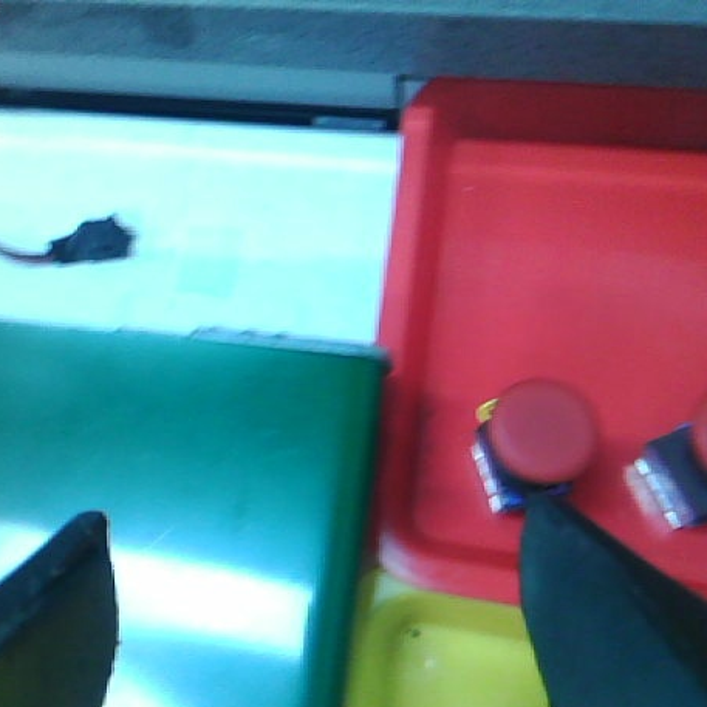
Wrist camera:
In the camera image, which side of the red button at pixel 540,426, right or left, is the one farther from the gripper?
right
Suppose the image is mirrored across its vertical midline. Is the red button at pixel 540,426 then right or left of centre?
left
